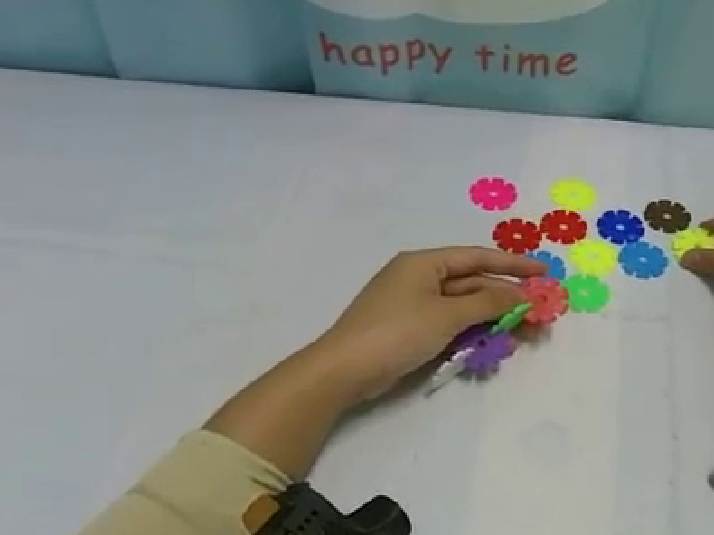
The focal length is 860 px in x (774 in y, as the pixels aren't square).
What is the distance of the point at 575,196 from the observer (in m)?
0.586

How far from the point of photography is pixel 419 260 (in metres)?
0.474

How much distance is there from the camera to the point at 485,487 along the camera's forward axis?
0.450m

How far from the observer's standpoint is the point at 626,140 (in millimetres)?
631

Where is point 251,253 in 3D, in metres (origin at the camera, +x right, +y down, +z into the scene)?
(-0.063, -0.009, 0.546)

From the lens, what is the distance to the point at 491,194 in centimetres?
58.8

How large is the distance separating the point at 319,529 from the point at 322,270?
19.0 centimetres

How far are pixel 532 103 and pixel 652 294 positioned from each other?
20.9 cm

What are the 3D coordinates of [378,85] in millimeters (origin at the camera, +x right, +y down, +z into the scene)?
(18, -152, 654)

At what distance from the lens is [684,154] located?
24.49 inches

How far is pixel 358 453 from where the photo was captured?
1.547 ft

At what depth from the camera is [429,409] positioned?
1.596 feet

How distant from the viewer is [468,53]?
2.005 ft

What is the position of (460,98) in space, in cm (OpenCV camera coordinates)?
(8.0, -14.4, 65.7)
